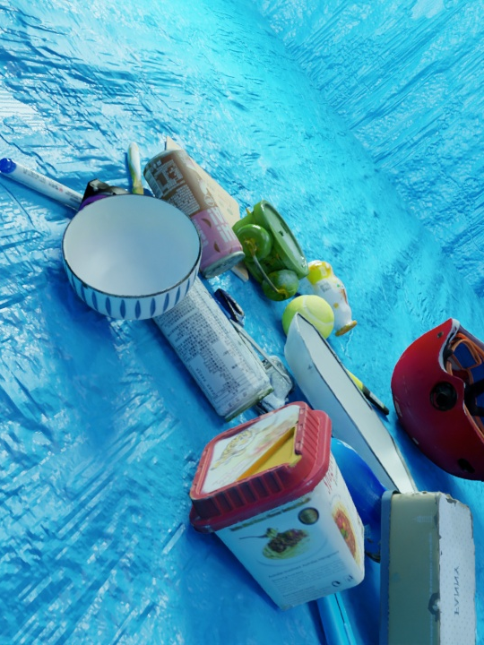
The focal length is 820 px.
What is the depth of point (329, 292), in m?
1.134
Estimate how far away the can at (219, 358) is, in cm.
76.7
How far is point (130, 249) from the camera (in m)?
0.673
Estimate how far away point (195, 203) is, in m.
0.911
